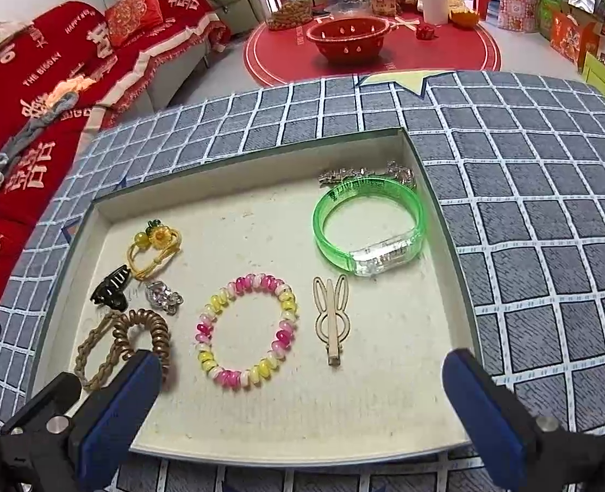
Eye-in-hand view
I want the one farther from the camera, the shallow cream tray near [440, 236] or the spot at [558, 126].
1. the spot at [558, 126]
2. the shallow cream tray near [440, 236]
1

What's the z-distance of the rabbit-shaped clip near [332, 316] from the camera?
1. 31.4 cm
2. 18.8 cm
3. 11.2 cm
2

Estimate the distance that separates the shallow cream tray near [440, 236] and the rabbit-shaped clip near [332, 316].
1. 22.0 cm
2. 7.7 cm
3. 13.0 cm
2

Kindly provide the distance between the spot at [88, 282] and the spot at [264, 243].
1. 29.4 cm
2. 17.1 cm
2

